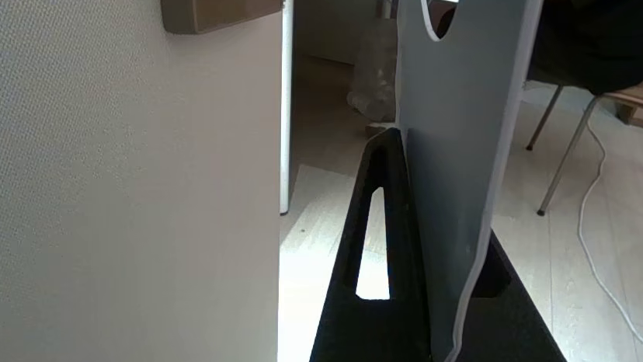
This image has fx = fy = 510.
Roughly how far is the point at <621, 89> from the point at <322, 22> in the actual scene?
4.4 ft

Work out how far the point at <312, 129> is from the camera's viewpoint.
6.0 ft

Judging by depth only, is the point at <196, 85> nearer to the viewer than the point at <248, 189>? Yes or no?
yes

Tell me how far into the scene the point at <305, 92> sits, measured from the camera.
6.7 ft

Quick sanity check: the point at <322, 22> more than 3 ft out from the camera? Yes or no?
yes

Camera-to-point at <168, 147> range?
1.0 ft

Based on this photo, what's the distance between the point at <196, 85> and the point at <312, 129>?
5.1 ft

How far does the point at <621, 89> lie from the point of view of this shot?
4.1 ft

